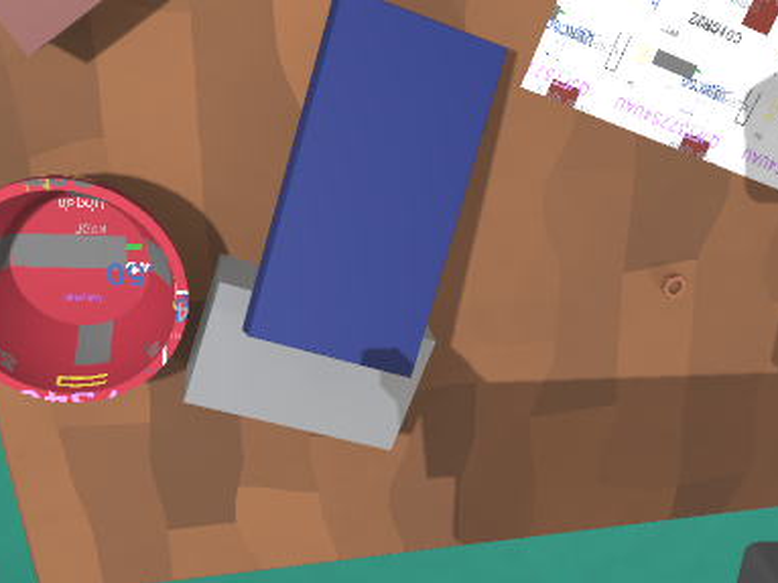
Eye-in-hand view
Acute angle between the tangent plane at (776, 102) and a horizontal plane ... 0 degrees
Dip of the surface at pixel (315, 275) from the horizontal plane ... 17 degrees
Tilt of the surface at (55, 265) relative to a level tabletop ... 0 degrees
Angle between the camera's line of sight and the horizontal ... 67 degrees
